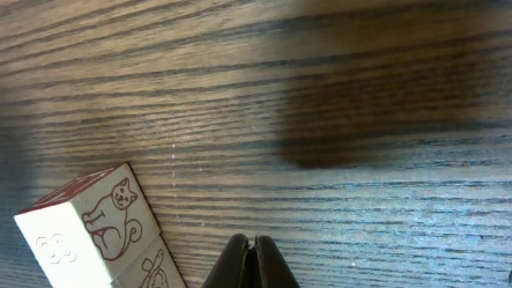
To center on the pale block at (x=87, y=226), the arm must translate left.
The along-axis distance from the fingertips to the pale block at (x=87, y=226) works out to 0.021 metres.
